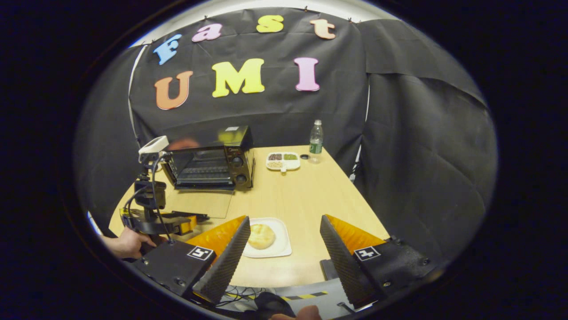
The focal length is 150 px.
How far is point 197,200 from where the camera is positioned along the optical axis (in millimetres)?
427

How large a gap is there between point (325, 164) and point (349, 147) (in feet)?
1.904

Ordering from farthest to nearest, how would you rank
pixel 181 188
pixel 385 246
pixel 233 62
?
pixel 233 62 → pixel 181 188 → pixel 385 246

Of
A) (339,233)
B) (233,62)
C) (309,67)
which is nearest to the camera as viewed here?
(339,233)

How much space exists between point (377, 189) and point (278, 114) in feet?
3.065

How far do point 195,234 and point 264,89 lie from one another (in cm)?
94.6

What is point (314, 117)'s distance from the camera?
92.8cm

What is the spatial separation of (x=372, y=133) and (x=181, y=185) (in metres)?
1.213

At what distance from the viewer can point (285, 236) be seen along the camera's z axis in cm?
32.4

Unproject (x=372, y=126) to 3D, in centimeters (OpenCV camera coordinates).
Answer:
(65.9, -31.3, 89.0)

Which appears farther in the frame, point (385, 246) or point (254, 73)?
point (254, 73)

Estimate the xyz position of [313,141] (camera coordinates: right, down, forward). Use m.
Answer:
(0.127, -0.112, 0.611)

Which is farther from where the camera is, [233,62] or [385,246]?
[233,62]

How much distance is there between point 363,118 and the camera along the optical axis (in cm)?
95.0

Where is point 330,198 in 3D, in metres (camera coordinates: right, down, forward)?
(0.152, 0.134, 0.449)

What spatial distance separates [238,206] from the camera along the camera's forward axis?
1.394 feet

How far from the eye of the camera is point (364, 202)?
41.5 cm

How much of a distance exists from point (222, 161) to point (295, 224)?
42.2cm

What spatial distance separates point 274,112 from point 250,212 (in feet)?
2.416

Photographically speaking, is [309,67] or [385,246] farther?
[309,67]

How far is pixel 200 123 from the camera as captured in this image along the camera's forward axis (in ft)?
2.678

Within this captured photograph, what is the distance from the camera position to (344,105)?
0.899 meters

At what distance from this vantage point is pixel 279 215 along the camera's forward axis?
0.396 meters
